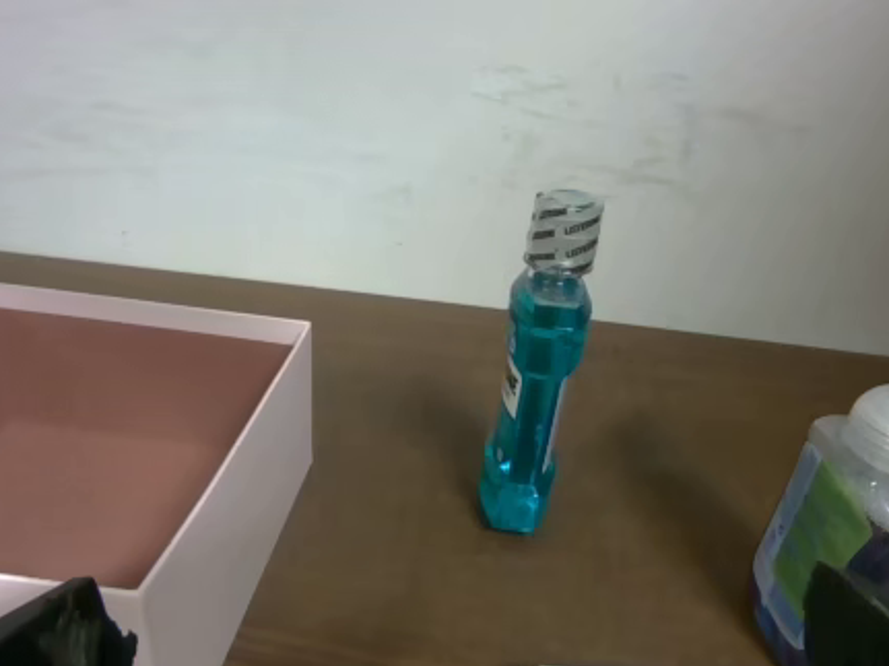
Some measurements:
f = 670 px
left or right the blue bottle @ (547, 297): right
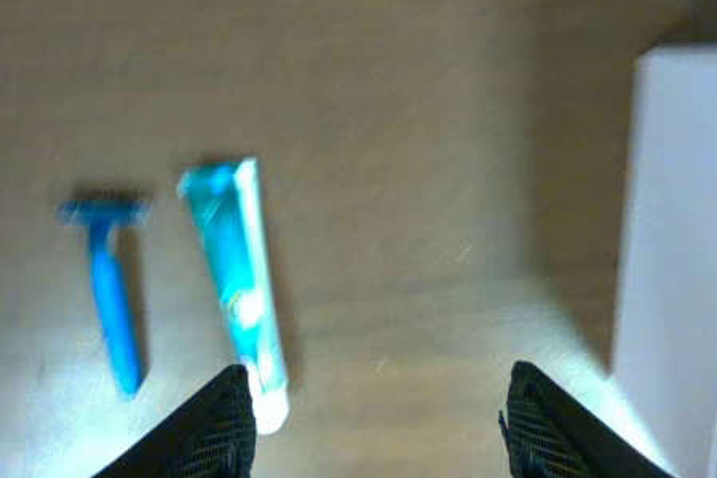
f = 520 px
left or right the small blue razor @ (104, 213): left
